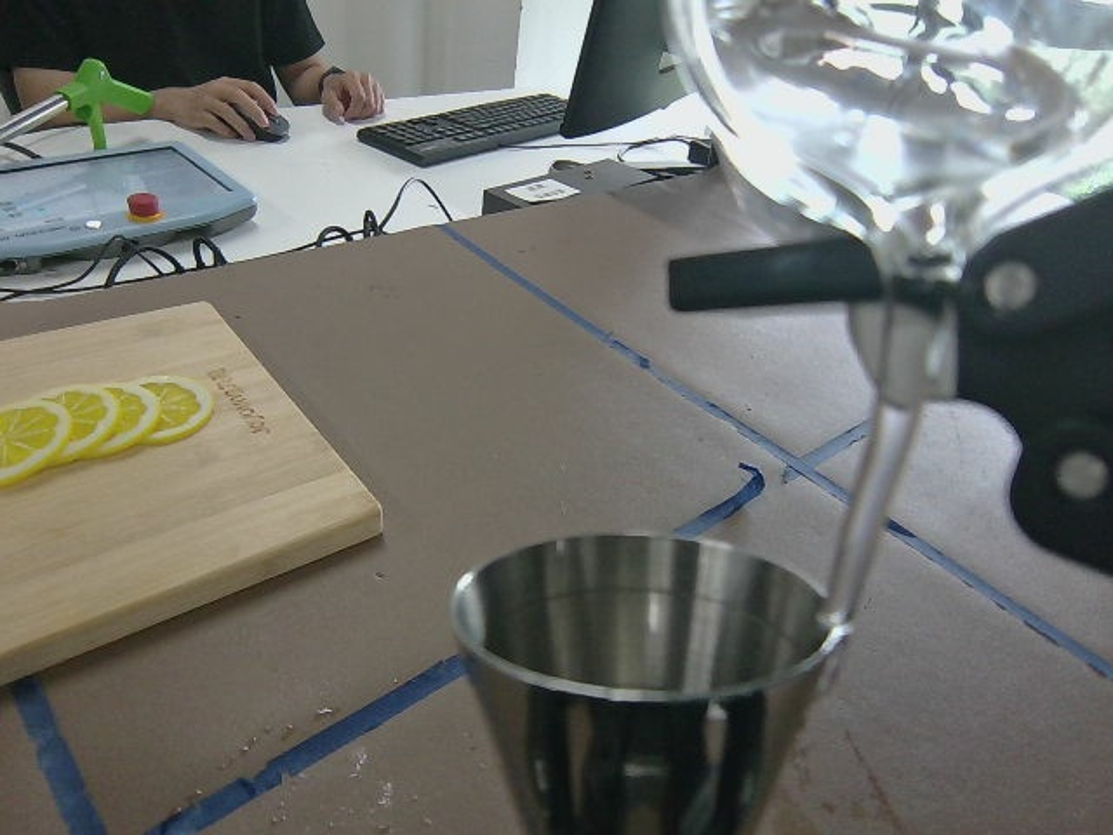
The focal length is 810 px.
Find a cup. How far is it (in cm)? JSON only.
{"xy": [644, 668], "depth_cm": 18.0}
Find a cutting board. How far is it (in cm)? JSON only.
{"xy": [117, 543], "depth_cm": 35.5}
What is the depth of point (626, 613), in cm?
18.3
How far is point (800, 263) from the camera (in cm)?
10.5
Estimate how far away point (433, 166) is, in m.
1.15
